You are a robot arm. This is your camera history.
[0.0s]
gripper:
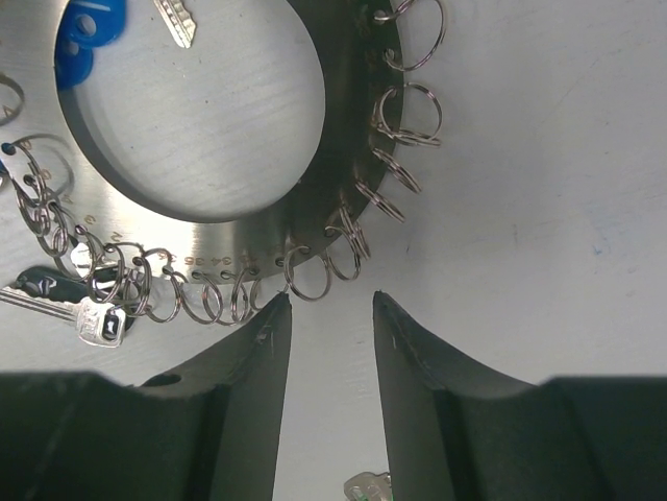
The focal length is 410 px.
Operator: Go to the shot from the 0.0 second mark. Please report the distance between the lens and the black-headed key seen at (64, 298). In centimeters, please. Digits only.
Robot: 17.0
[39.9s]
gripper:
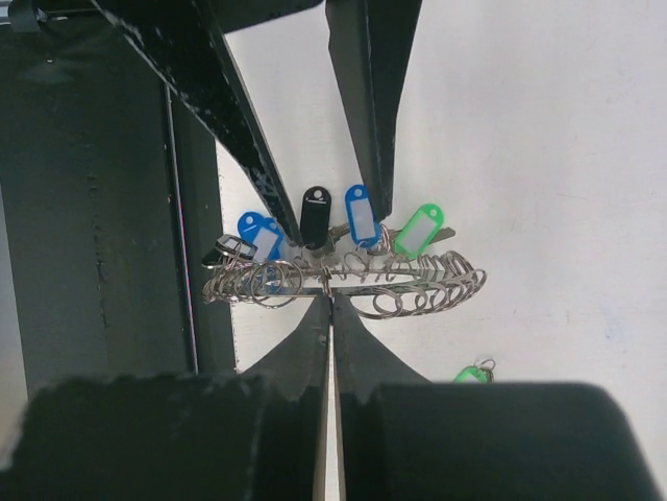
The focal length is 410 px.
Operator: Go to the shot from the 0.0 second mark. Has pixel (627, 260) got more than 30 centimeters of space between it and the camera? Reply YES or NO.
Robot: NO.
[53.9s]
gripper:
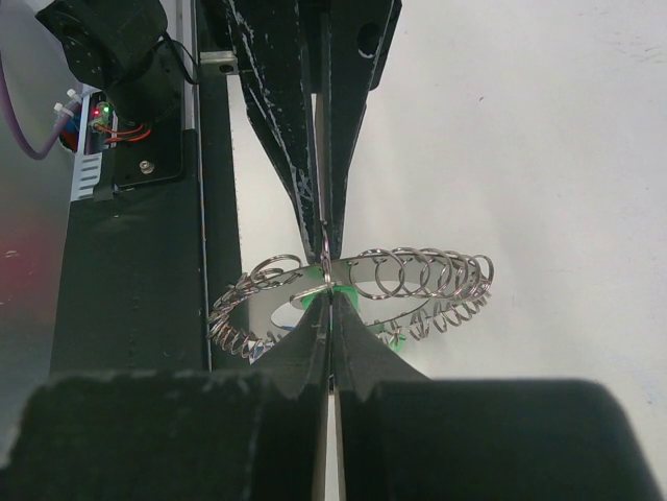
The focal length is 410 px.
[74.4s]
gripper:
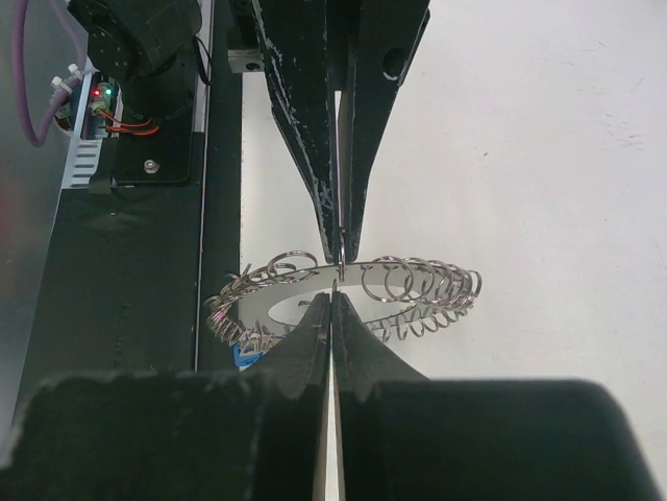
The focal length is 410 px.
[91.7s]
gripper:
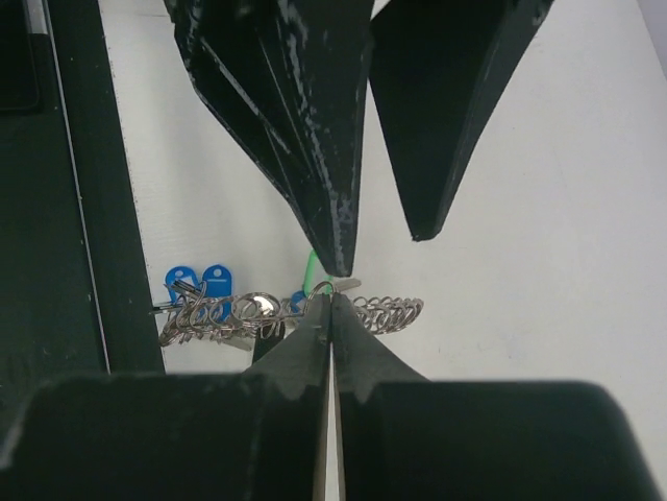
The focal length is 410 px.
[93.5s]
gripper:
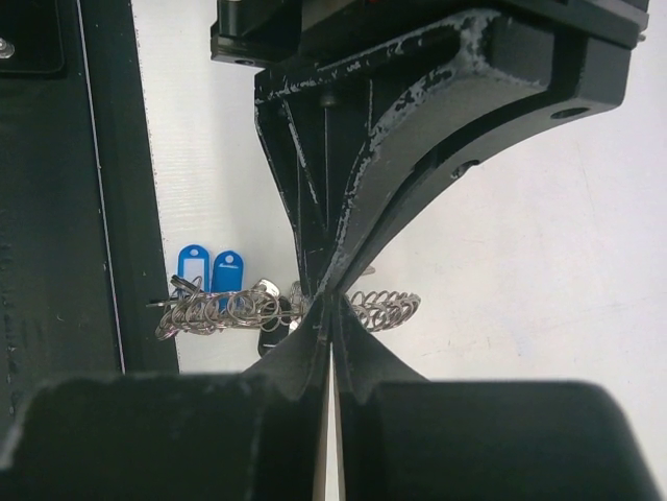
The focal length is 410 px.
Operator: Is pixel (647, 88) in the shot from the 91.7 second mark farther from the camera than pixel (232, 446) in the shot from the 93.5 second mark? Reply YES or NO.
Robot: YES.
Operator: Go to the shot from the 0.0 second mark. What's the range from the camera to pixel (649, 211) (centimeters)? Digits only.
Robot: 16.3
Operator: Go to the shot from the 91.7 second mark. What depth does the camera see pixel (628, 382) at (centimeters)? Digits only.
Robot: 43.8
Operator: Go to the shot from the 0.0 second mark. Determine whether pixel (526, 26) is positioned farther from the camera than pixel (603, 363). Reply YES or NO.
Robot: NO.
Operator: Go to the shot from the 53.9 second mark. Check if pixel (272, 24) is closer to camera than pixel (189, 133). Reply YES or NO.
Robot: YES.
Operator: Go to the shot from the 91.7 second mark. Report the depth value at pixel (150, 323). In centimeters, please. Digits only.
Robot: 29.3
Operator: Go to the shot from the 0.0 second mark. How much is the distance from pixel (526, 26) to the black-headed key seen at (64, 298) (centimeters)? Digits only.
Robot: 20.4
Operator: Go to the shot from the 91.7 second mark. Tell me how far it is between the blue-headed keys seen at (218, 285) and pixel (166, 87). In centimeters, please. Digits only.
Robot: 16.9
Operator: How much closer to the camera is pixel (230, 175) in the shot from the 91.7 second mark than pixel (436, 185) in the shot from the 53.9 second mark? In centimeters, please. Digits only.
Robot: 5.8
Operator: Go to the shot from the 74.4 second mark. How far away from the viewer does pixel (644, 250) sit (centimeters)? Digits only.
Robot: 43.4
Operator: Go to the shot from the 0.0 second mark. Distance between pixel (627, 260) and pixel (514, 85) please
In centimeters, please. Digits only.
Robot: 9.3
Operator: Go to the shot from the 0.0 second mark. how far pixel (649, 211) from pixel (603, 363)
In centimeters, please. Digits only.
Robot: 7.8
